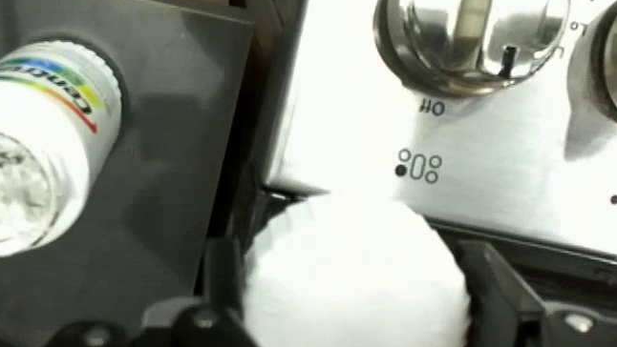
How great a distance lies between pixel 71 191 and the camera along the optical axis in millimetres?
198

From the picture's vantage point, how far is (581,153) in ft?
0.775

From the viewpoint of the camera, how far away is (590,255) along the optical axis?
0.792 ft

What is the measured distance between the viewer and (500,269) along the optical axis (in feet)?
0.507

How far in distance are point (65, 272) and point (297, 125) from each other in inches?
6.02

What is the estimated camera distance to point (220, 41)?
28.1 cm

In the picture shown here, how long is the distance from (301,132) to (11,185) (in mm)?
88

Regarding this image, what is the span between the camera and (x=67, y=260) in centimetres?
30.8

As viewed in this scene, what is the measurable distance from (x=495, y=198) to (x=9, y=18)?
195 millimetres

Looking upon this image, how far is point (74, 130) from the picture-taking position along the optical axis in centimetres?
20.1

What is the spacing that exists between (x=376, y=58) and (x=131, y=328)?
7.14 inches

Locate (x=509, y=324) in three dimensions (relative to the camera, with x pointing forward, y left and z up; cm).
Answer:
(14.2, -3.9, -3.0)

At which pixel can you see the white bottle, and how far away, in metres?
[4,155], 0.185 metres

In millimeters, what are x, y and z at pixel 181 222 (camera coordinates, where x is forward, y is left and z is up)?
(306, 56, -22)

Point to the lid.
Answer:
(352,316)

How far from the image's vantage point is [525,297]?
14.3cm

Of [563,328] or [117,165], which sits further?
[117,165]

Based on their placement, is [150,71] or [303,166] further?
[150,71]

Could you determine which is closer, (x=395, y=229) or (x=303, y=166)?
(x=395, y=229)
